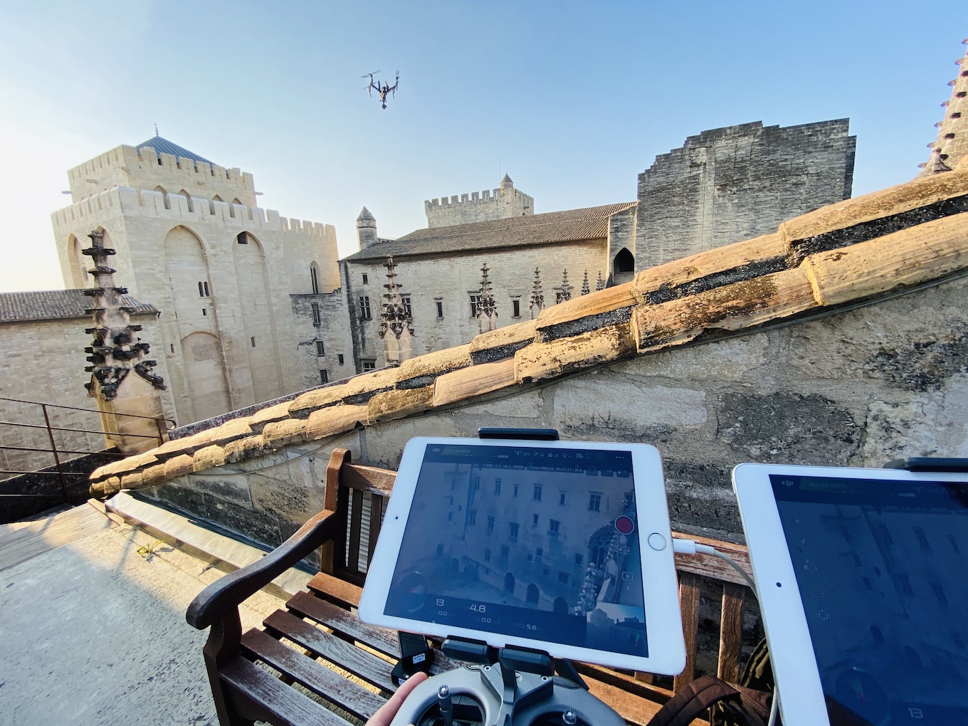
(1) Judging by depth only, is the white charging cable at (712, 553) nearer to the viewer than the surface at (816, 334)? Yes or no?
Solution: Yes
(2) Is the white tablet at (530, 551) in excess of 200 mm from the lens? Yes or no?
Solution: Yes
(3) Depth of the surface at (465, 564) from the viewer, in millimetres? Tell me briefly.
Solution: In this image, the depth of the surface at (465, 564) is roughly 418 mm.
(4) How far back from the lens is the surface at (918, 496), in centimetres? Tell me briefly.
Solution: In this image, the depth of the surface at (918, 496) is roughly 36.8 cm.
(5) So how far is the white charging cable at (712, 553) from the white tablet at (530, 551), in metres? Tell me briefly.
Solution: From the white charging cable at (712, 553) to the white tablet at (530, 551) it is 0.156 m.
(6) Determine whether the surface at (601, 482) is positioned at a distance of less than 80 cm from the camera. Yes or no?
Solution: Yes
